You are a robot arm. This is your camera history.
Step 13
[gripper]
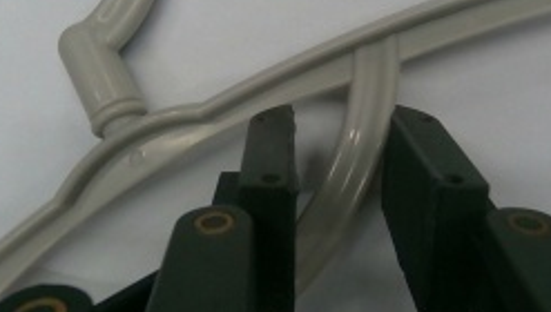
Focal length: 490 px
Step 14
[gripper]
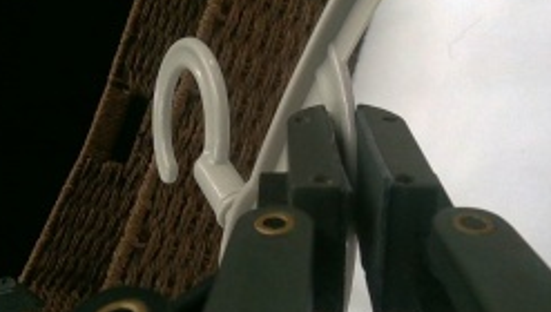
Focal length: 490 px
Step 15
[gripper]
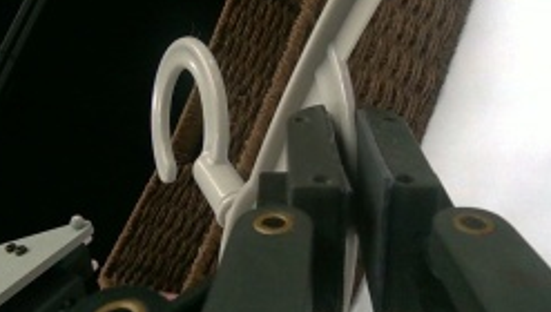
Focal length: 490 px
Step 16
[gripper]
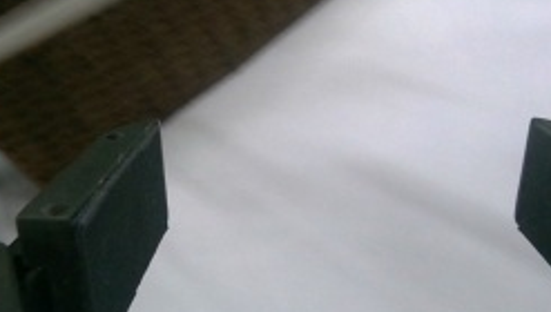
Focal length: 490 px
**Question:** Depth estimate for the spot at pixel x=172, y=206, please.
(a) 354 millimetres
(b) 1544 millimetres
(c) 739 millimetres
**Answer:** a

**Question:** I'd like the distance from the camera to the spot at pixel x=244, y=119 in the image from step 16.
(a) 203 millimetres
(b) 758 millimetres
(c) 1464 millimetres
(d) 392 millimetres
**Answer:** d

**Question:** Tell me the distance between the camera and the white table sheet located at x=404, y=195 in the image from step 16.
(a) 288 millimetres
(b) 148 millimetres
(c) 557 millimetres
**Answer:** a

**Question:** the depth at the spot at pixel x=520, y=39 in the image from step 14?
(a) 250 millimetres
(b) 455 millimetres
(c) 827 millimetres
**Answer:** a

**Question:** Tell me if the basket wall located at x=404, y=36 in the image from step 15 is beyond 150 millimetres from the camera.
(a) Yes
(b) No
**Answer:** a

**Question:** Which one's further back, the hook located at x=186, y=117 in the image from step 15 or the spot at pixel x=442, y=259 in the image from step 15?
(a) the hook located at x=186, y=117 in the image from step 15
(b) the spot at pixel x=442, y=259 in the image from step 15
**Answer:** a

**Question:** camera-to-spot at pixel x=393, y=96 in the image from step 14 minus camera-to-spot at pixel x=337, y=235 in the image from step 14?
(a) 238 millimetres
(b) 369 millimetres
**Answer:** a

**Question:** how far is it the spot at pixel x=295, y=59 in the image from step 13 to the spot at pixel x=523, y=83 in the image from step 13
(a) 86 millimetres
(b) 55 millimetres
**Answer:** b

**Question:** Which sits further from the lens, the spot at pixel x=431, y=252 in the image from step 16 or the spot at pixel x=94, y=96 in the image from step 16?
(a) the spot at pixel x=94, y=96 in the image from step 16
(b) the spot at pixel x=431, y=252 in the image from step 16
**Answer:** a

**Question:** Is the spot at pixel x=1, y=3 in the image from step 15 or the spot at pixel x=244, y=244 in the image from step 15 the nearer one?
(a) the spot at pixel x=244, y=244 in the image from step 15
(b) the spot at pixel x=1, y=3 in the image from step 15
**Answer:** a

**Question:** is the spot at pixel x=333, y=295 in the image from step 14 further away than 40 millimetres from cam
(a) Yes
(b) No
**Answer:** a

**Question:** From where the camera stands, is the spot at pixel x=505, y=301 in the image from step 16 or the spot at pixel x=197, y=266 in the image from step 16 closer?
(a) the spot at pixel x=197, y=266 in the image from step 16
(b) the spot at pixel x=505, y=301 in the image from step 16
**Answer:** b

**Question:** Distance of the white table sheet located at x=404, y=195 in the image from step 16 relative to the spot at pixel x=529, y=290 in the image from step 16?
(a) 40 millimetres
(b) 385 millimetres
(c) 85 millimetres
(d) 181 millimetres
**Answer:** c

